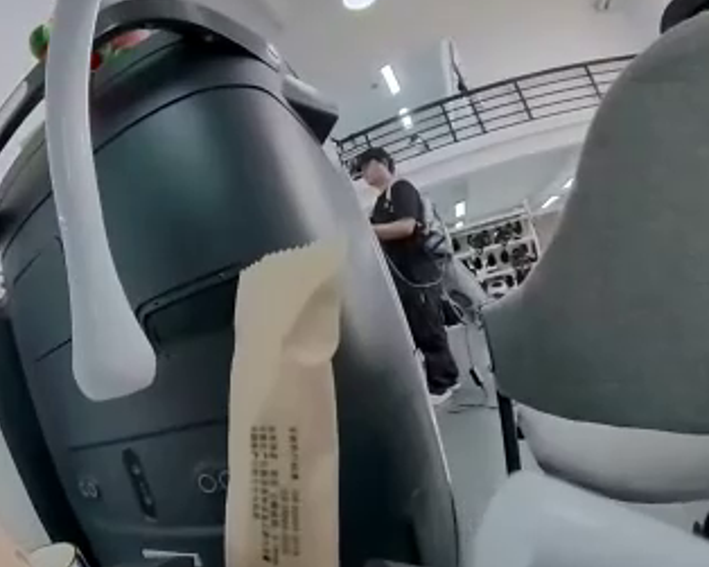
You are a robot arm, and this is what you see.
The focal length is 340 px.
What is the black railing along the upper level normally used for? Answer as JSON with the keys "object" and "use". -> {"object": "black railing", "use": "keeping people from falling off the edge of the upper level"}
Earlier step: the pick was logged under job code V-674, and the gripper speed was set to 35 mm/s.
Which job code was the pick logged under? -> V-674
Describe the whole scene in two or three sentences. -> A slim tan packet with a jagged top edge and printed text stands out in front of a large, dark, curved object. A grey seat is on the right, and a person in dark clothes stands in the background. Behind them is a bright indoor space with filled shelves, ceiling lights and a railed upper level.
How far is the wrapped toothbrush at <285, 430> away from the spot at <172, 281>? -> Somewhere around 26.2 cm.
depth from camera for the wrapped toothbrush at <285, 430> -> Roughly 7.4 cm.
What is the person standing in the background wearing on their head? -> A dark cap
